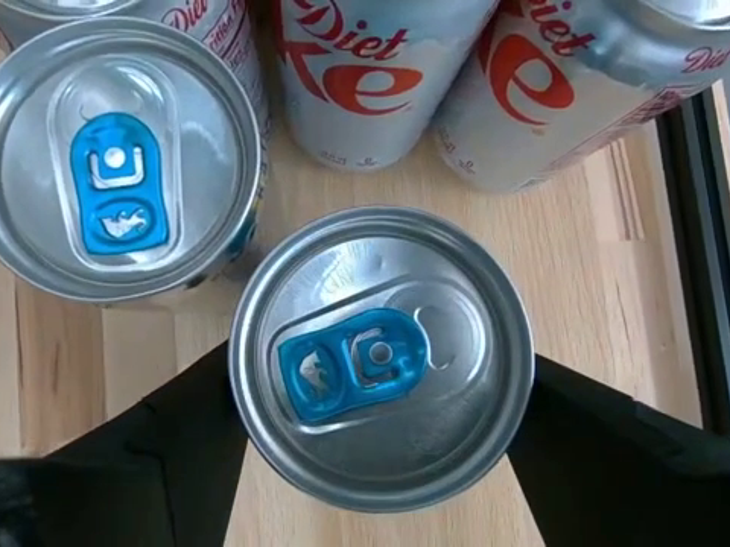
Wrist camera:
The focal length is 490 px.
In this picture, how far from the camera is pixel (505,403)? (in cm) Digits only.
=> 8.6
In this picture, how far from the camera is pixel (402,119)? (in cm) Digits only.
=> 16.9
In this picture, how far from the camera is pixel (41,207)? (in cm) Digits only.
=> 8.3
In this picture, how far from the camera is pixel (181,98)? (in cm) Digits only.
=> 8.7
In this picture, how far from the camera is pixel (431,354)? (in cm) Digits only.
=> 8.7
In this picture, how far from the camera is pixel (356,397)? (in cm) Digits only.
=> 8.4
What's the distance from my viewpoint to pixel (417,490)? (in cm) Digits only.
=> 8.1
